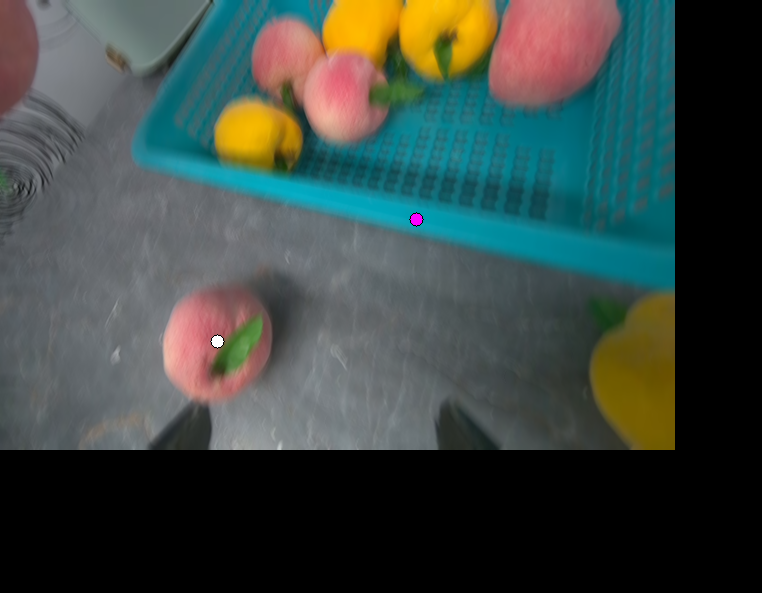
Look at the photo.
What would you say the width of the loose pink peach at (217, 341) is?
Approx. 2.8in.
